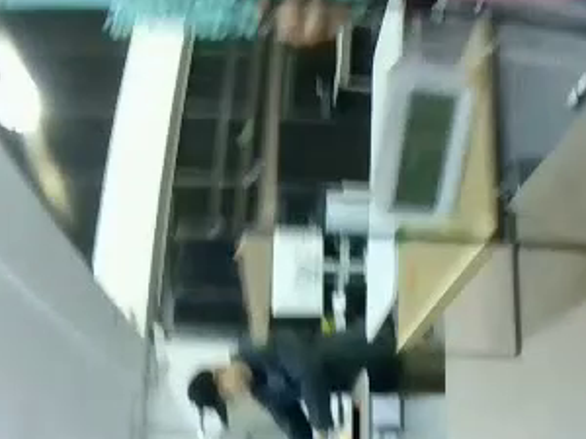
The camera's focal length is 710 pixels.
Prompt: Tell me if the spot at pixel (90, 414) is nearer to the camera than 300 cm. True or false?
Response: false

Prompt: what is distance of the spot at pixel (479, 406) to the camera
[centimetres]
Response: 100.3 cm

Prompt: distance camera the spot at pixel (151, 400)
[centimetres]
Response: 543.4 cm

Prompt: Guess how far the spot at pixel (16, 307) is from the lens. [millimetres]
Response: 3445 mm

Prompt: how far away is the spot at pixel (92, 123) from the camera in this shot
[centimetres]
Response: 610.6 cm

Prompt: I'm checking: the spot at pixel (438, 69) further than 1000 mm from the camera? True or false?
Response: false

